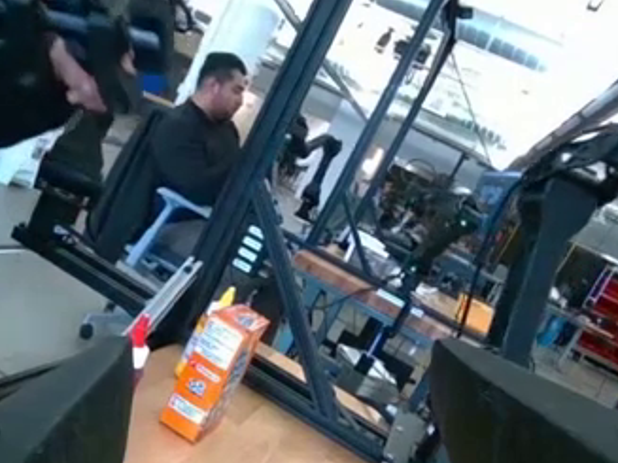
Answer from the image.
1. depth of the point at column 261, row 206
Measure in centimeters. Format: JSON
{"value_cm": 75.9}
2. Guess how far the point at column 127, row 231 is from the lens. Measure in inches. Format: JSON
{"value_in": 91.0}
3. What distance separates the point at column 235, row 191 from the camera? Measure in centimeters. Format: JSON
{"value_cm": 76.4}
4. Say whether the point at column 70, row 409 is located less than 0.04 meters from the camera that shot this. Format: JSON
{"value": false}
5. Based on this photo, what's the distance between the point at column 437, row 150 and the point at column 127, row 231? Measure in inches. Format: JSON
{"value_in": 120.8}
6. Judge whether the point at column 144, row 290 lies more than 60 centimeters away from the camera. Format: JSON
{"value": true}
